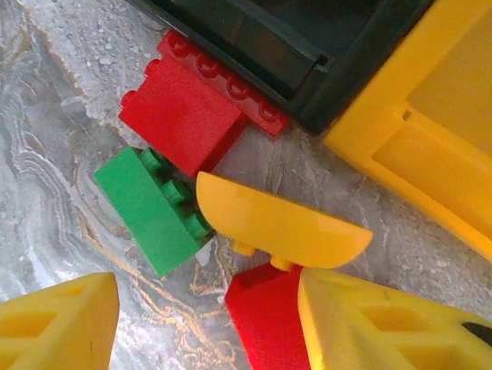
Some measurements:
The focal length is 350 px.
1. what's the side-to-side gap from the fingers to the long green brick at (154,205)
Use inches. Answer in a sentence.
Measured sideways from the fingers, the position of the long green brick at (154,205) is 0.8 inches left.
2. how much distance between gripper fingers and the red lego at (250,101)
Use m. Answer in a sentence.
The Euclidean distance from the gripper fingertips to the red lego at (250,101) is 0.076 meters.
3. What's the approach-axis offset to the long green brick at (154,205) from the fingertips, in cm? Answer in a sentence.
Ignoring sideways offset, the long green brick at (154,205) is ahead of the fingertips along the gripper's axis by 4.2 centimeters.
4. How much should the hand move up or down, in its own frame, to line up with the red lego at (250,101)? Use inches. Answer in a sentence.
For the arm to point straight at the red lego at (250,101), its up/down shift in the gripper's frame is 1.2 inches up.
